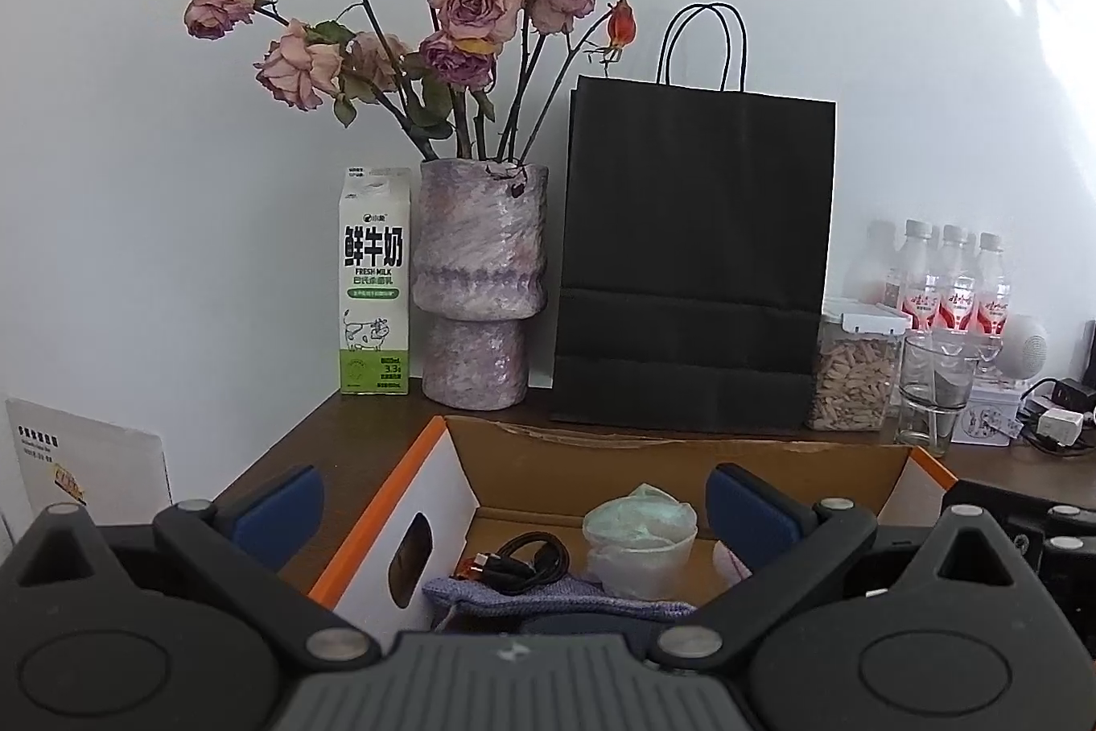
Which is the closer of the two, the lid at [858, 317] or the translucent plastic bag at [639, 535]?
The translucent plastic bag

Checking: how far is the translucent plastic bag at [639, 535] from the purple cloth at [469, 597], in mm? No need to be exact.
Around 91 mm

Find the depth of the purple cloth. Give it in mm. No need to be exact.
Around 258 mm

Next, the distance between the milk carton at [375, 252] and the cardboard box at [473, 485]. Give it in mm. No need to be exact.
Around 286 mm

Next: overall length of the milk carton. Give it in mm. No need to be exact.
Around 231 mm

